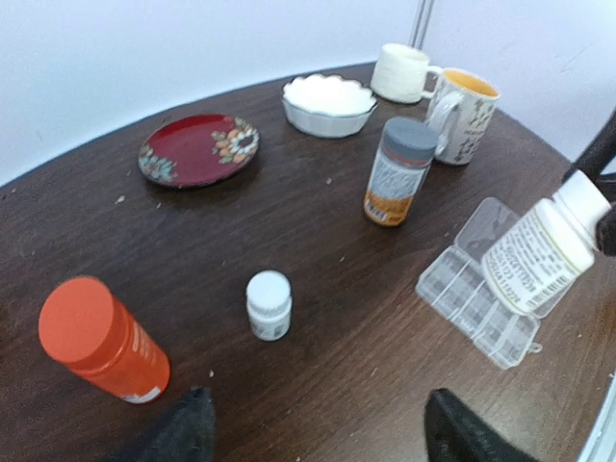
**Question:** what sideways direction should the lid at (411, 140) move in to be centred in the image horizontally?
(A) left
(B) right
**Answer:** (A) left

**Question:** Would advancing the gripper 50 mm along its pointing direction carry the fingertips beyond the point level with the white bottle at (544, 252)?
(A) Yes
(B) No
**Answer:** (A) Yes

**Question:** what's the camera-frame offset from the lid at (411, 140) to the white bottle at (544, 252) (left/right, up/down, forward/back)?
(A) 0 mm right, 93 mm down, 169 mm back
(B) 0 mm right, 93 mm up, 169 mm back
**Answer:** (A) 0 mm right, 93 mm down, 169 mm back

